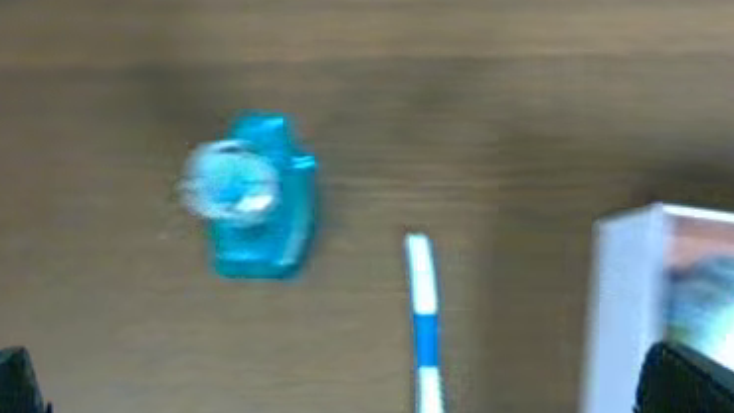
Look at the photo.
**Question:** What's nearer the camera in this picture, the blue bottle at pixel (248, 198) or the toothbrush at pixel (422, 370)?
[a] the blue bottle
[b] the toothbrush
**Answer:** [a]

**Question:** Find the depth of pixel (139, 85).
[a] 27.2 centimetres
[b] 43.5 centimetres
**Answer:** [b]

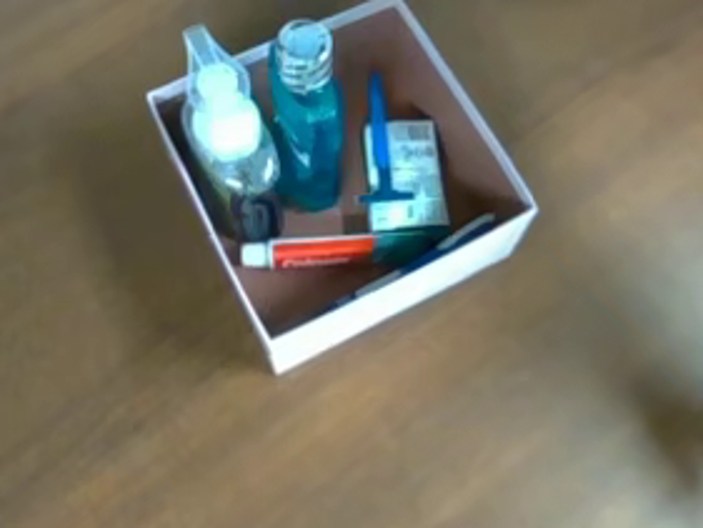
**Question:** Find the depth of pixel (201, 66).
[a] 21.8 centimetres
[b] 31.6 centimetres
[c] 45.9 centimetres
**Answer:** [c]

